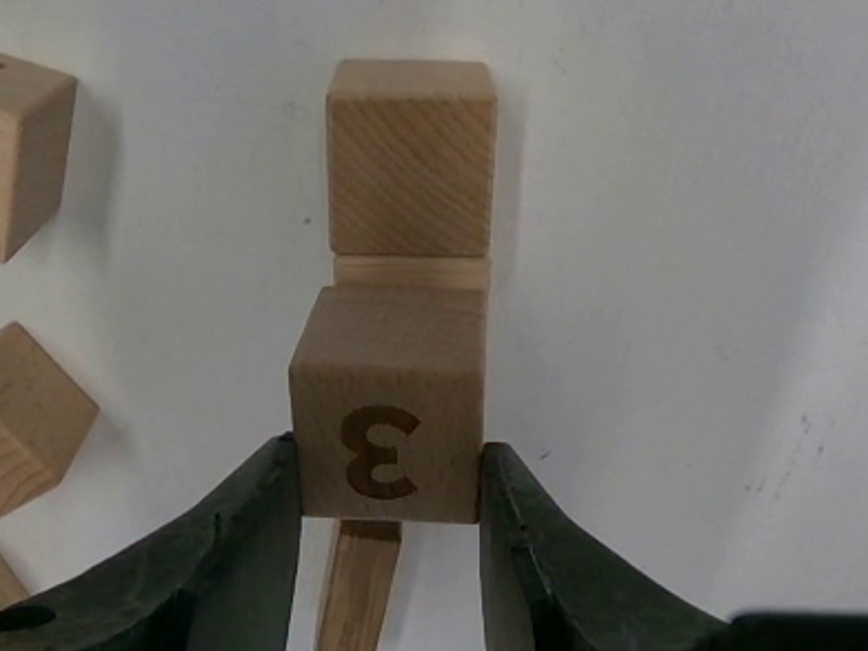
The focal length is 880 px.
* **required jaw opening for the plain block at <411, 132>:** 2.9 centimetres
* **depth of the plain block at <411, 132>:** 15.1 centimetres
